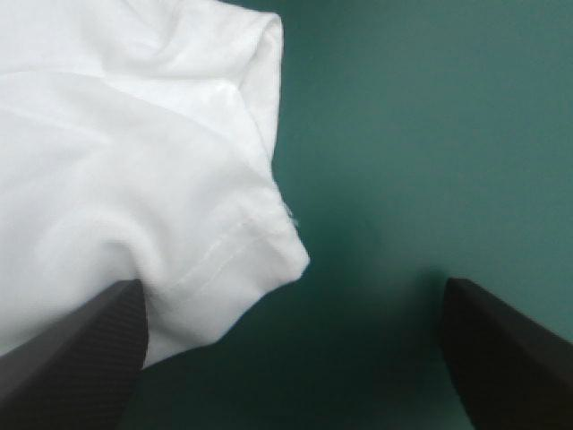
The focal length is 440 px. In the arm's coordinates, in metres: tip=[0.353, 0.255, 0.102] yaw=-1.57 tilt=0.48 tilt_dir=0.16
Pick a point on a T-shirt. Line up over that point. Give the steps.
T-shirt: at (161, 197)
Spot straight below the gripper: (293, 304)
Gap right in the picture ≈ -0.036 m
Gap up in the picture ≈ 0.030 m
Picture right, in the arm's axes = (cos(yaw), sin(yaw)) = (cos(-1.57), sin(-1.57)) = (0.001, -1.000)
Picture up, in the arm's axes = (-sin(yaw), cos(yaw)) = (1.000, 0.001)
Move = gap right * picture right + gap up * picture up = -0.036 * (0.001, -1.000) + 0.030 * (1.000, 0.001) = (0.030, 0.036) m
New position = tip + move = (0.353, 0.255) + (0.030, 0.036) = (0.383, 0.291) m
Distance to move = sqrt(0.030^2 + 0.036^2) = 0.047 m
Lined up before the move (within 0.02 m)? 0.047 >= 0.02, so no
